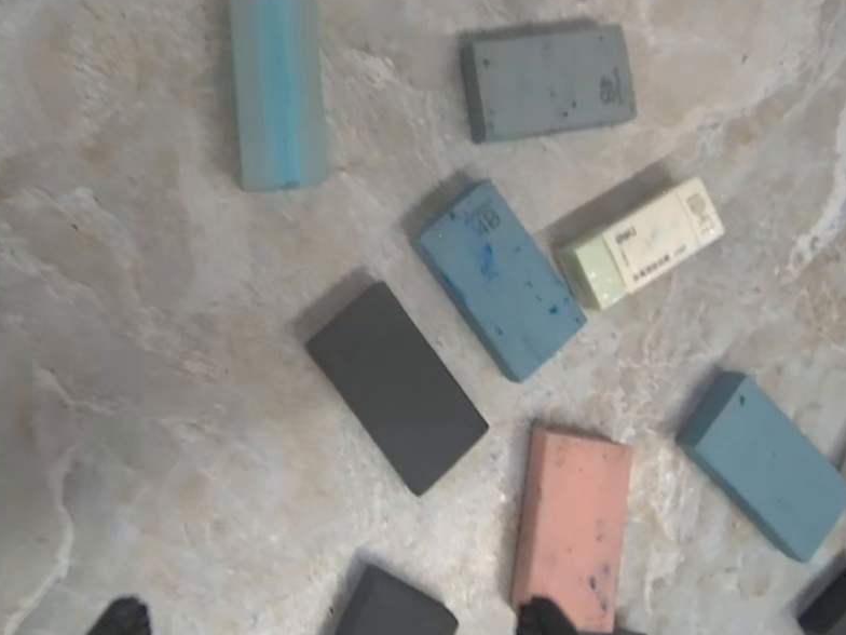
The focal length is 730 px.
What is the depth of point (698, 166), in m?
0.210
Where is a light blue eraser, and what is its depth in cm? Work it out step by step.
Position in the image: (485, 259)
Opposite edges: (450, 209), (553, 354)
Size in pixels = √((553 − 450)² + (354 − 209)²) = 178 px
Physical size ≈ 4.4 cm
Distance = focal length × physical size ÷ size in pixels = 730 × 4.4 ÷ 178 = 18.0 cm
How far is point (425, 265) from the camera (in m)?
0.192
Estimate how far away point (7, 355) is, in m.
0.172
